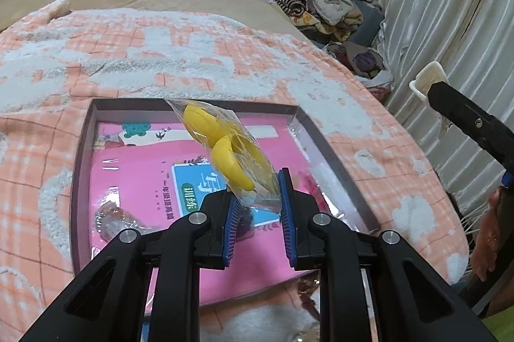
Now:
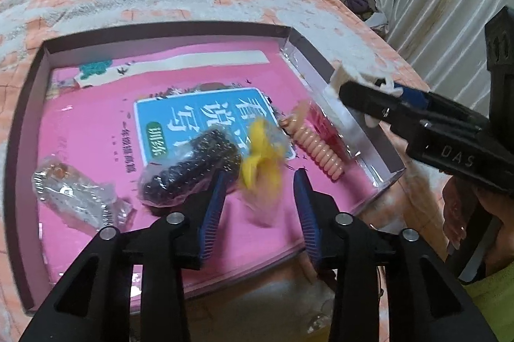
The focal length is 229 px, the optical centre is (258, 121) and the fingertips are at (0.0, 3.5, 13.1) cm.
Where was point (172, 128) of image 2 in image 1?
[201, 189]
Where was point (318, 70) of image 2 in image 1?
[317, 146]
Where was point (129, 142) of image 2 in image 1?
[168, 196]
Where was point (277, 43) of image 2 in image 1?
[286, 119]
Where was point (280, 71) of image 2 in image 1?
[286, 144]
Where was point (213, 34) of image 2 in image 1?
[233, 111]
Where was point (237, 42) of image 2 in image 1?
[253, 117]
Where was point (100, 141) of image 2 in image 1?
[145, 193]
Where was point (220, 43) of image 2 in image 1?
[239, 118]
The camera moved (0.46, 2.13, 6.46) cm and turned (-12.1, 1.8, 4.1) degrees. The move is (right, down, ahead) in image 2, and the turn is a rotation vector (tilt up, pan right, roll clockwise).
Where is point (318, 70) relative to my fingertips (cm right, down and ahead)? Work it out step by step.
Match in image 1: (317, 146)
Lens distortion: too large to triangulate
Estimated depth ~ 26.3 cm
Right of the camera ~ 7.1 cm
Down from the camera ~ -6.0 cm
From the fingertips = (right, down, depth) - fingertips = (7.1, -6.0, 26.3) - (0.0, 3.5, 13.1) = (7.1, -9.5, 13.2) cm
Would the fingertips close on that exact spot? no
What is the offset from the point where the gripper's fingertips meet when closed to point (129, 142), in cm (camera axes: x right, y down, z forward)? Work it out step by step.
Match in image 1: (168, 196)
Lens distortion: too large to triangulate
Estimated depth ~ 15.0 cm
Right of the camera ~ -9.6 cm
Down from the camera ~ 1.6 cm
From the fingertips = (right, down, depth) - fingertips = (-9.6, 1.6, 15.0) - (0.0, 3.5, 13.1) = (-9.6, -1.9, 1.9) cm
Would the fingertips close on that exact spot? no
